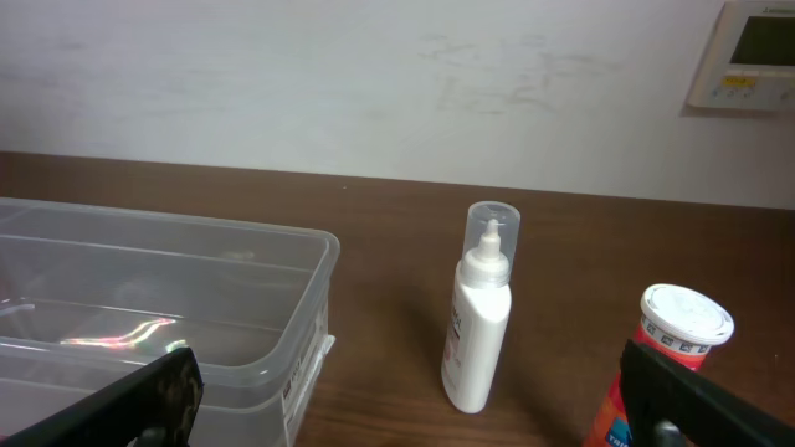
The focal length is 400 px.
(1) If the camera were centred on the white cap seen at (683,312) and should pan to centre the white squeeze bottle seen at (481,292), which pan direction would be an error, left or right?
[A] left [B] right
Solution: B
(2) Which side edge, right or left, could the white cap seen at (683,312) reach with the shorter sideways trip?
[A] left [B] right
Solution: B
